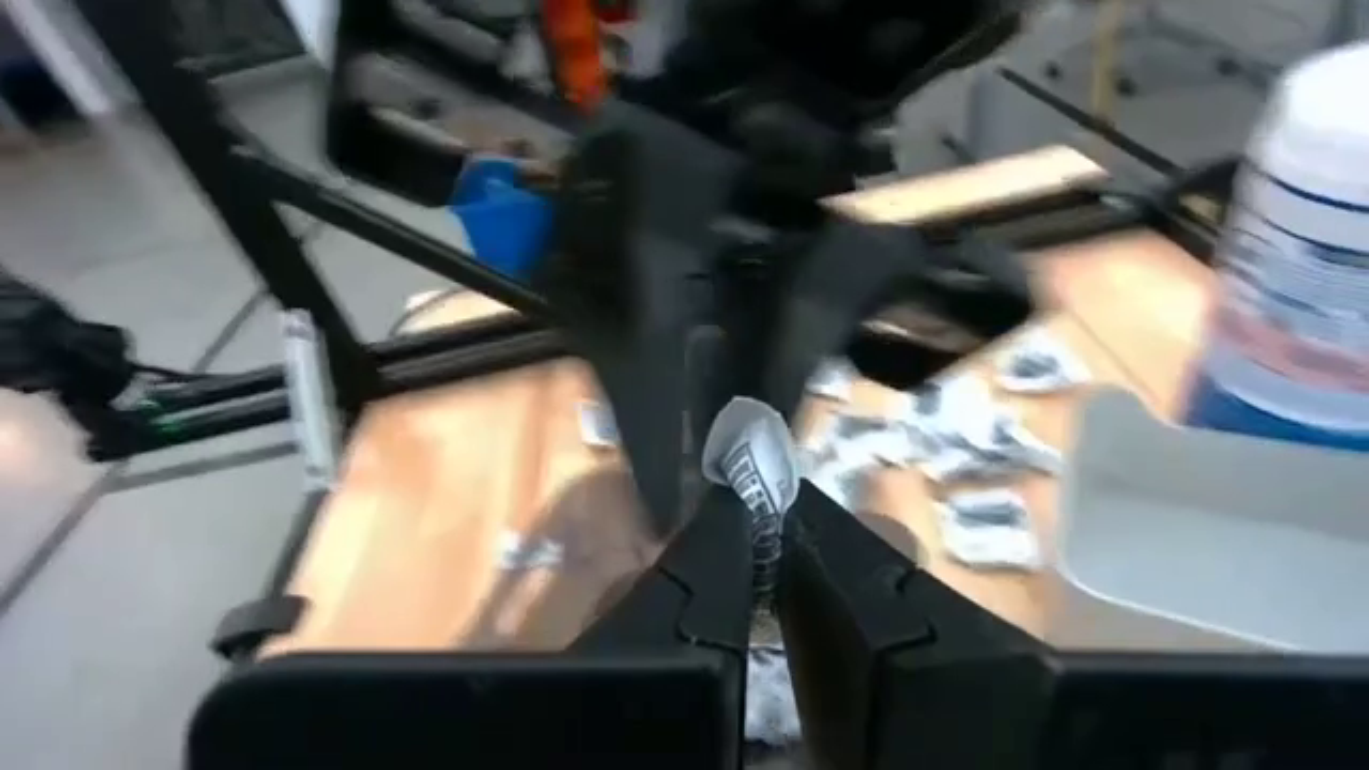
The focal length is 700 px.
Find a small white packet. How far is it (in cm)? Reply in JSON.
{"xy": [987, 520], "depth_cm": 40.4}
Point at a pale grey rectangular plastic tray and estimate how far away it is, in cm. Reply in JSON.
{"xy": [1213, 520], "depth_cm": 37.2}
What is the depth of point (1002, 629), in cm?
6.2
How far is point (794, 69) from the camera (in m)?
0.155
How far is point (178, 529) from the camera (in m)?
1.867
